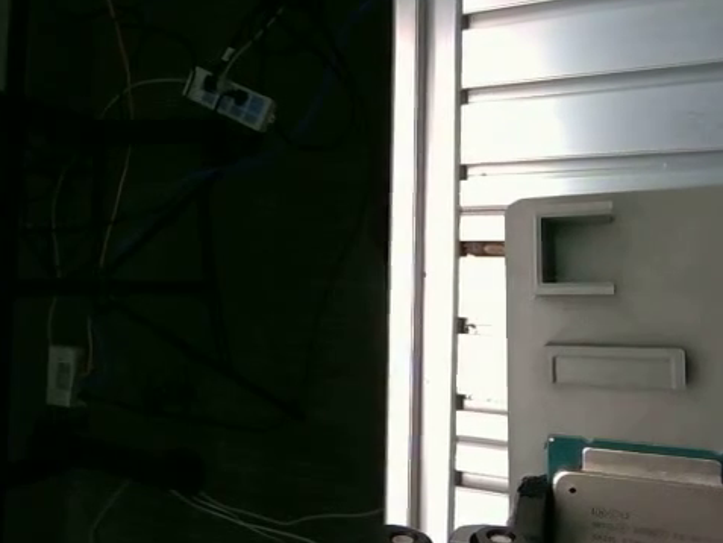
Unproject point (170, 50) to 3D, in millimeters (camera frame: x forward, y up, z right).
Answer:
(1388, 520, -450)

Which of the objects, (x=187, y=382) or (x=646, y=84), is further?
(x=187, y=382)

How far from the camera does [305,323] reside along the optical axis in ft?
4.040

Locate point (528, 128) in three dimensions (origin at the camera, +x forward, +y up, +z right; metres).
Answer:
(0.285, 0.066, 0.077)

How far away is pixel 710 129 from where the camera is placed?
0.838 feet

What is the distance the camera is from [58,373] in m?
1.479

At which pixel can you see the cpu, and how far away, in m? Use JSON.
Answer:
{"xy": [657, 539], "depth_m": 0.129}

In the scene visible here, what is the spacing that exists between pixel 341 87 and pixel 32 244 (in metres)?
0.985

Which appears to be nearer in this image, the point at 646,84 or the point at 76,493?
the point at 646,84

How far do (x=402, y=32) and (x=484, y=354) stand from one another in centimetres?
16.4

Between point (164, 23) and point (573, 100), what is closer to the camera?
point (573, 100)

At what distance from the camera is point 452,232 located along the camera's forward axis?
294 mm

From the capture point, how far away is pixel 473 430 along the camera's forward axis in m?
0.291

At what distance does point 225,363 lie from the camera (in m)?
1.304

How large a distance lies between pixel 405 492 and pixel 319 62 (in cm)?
108.5

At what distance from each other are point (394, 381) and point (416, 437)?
2.9cm

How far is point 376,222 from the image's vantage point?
1.184m

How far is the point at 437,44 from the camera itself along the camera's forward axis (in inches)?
11.88
